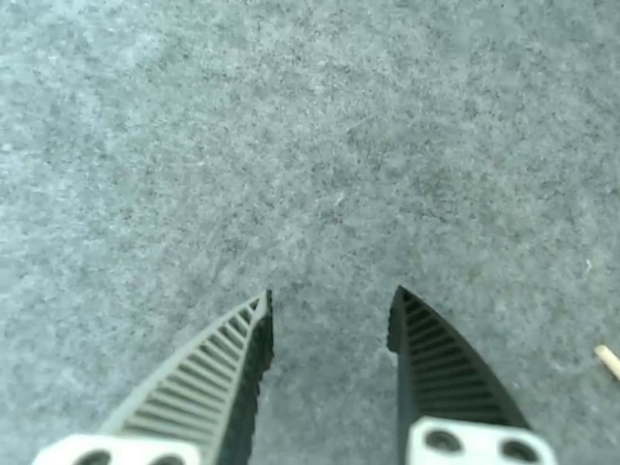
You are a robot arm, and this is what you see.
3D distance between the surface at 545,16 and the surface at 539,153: 60 millimeters
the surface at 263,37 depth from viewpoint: 157 millimeters
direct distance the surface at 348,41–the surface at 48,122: 106 millimeters
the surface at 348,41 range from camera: 163 millimeters
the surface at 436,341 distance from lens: 101 millimeters
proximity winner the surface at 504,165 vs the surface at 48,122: the surface at 48,122
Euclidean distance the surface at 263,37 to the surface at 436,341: 119 millimeters
